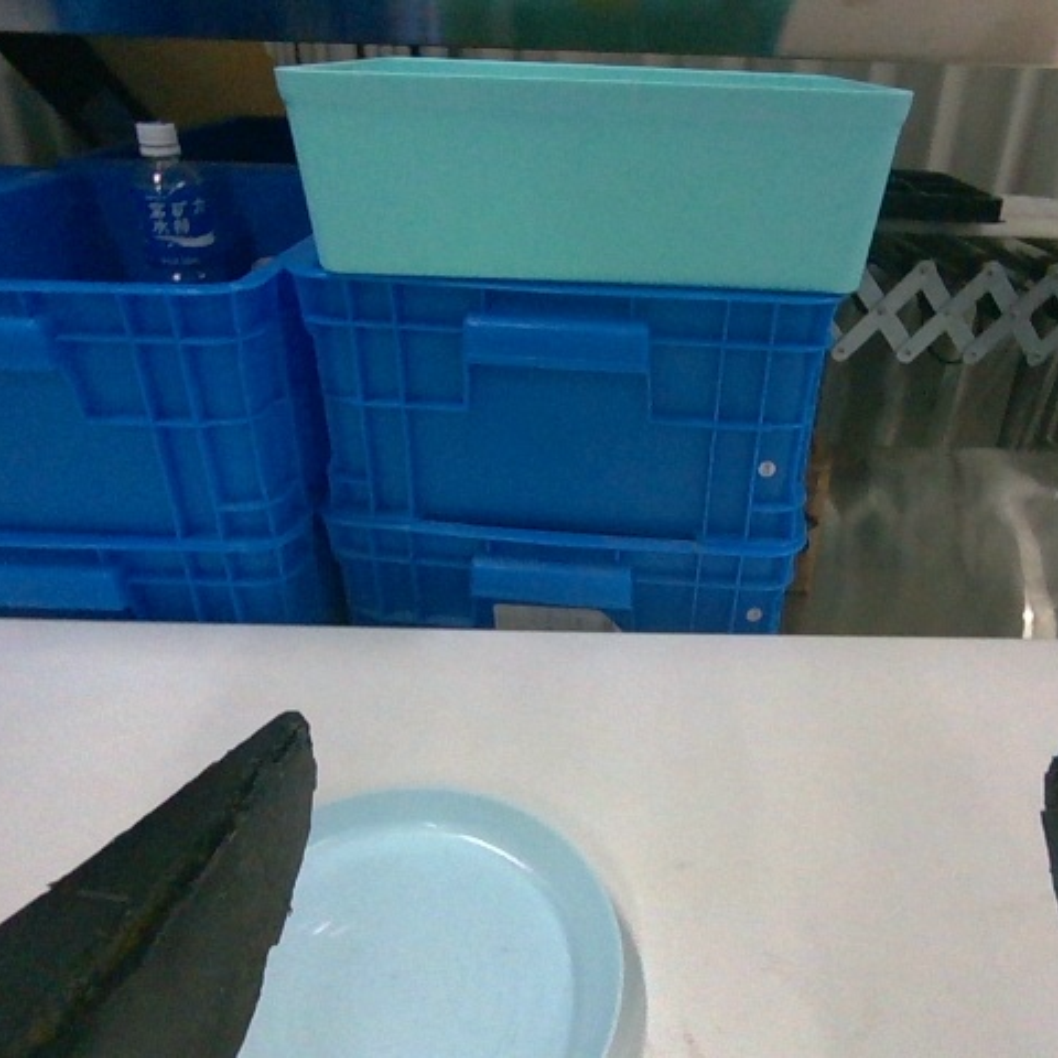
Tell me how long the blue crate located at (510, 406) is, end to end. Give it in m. Roughly 0.292 m at its longest.
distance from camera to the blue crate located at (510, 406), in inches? Approximately 20.6 in.
